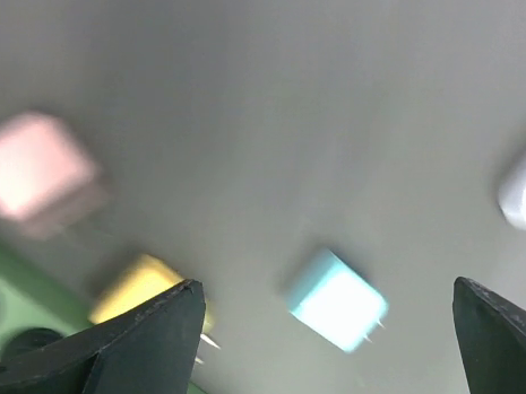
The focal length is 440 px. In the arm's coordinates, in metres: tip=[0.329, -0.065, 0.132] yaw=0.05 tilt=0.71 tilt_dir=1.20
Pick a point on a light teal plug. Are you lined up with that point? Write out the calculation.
Light teal plug: at (337, 300)
Spot straight below the gripper: (262, 222)
Offset right in the image ≈ 0.038 m
Offset up in the image ≈ -0.044 m
Image right, in the arm's axes = (cos(yaw), sin(yaw)) = (cos(0.05), sin(0.05)) = (0.999, 0.050)
Image up, in the arm's axes = (-sin(yaw), cos(yaw)) = (-0.050, 0.999)
Move = offset right * image right + offset up * image up = 0.038 * (0.999, 0.050) + (-0.044) * (-0.050, 0.999) = (0.040, -0.042) m
Goal = tip + move = (0.329, -0.065) + (0.040, -0.042) = (0.369, -0.107) m
Distance to move = sqrt(0.040^2 + (-0.042)^2) = 0.058 m
Lined up (within 0.02 m)? 0.058 >= 0.02, so no
